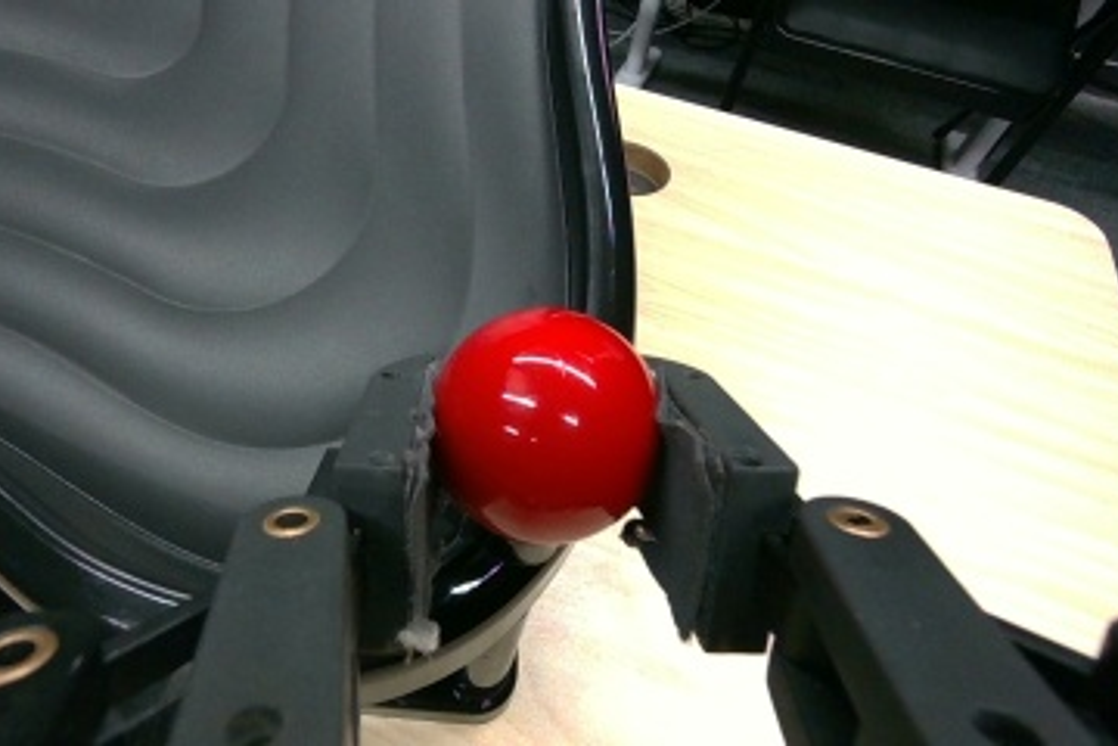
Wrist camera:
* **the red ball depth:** 3.5 inches
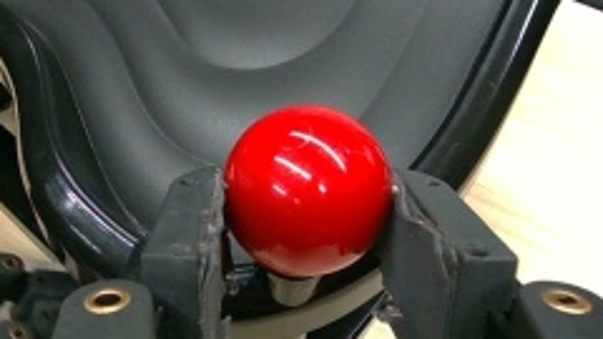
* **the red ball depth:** 3.6 inches
